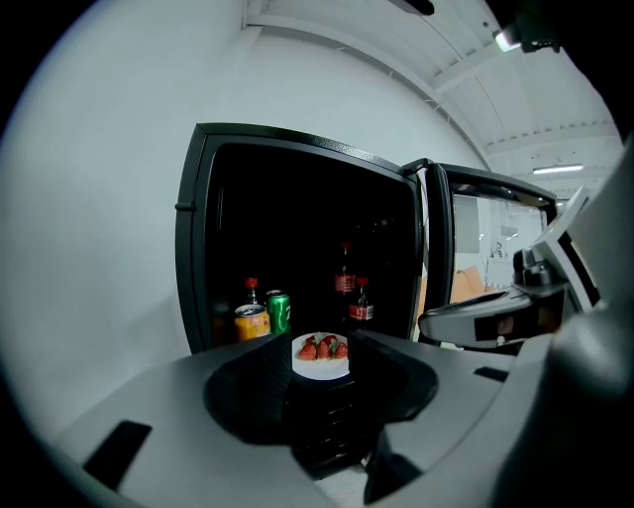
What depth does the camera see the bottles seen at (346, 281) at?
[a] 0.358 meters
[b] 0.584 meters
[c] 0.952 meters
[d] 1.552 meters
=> a
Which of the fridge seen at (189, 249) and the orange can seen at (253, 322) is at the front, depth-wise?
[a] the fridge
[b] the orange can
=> a
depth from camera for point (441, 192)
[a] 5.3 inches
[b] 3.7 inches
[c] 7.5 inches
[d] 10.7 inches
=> c
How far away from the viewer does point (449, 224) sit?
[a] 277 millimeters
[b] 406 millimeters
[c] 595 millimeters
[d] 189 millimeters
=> d
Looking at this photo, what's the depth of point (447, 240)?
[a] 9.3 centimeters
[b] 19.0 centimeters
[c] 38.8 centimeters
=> b
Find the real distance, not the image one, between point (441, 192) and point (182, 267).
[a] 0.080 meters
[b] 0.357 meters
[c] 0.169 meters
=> b
